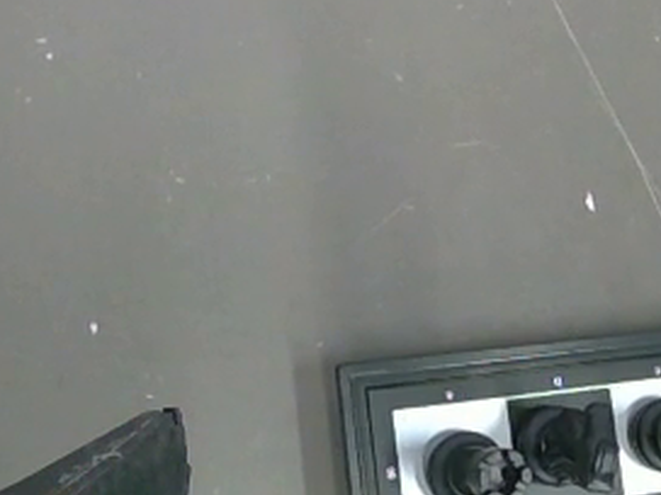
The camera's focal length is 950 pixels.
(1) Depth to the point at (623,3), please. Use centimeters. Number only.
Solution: 34.3
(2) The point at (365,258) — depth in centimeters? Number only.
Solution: 30.7
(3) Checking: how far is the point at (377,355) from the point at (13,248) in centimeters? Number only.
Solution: 11.3
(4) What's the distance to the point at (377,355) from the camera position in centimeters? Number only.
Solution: 30.2
